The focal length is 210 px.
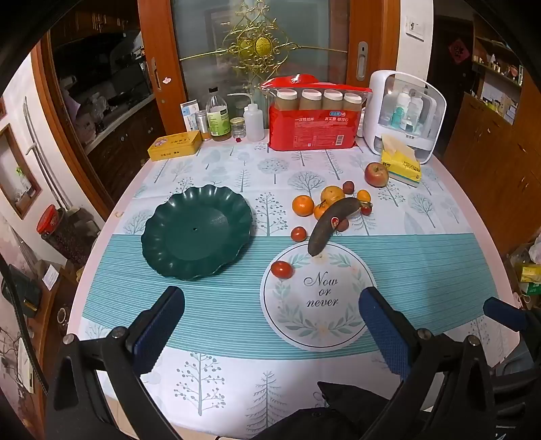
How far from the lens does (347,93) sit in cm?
46.8

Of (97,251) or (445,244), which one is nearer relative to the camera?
(445,244)

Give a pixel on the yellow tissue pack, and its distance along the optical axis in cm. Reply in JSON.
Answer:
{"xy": [402, 162], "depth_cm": 47.7}

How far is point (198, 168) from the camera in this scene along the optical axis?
0.573 metres

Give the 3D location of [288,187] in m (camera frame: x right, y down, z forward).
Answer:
(0.046, -0.104, 0.497)

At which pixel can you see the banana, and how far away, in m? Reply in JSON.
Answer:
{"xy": [329, 225], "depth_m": 0.369}

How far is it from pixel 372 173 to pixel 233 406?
56.2 cm

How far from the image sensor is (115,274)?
35.5 centimetres

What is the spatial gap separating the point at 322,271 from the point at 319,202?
0.175 meters

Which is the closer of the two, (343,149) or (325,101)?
(325,101)

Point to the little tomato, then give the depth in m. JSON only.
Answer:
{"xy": [282, 269], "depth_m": 0.334}

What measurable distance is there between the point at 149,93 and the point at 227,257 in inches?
90.02

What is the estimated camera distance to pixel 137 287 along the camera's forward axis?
1.108ft

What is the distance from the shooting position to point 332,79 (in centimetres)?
59.7

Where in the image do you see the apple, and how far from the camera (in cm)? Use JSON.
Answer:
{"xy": [376, 174], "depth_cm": 45.9}

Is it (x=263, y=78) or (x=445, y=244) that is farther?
(x=263, y=78)

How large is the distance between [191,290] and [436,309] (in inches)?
18.18

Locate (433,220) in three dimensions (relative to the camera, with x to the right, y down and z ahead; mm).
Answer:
(424, -23, 412)

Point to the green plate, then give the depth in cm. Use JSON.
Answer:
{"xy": [197, 233], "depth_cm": 40.9}

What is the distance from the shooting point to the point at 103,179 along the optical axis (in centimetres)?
105.1

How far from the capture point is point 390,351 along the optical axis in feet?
0.224

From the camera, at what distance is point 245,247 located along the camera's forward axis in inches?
15.48
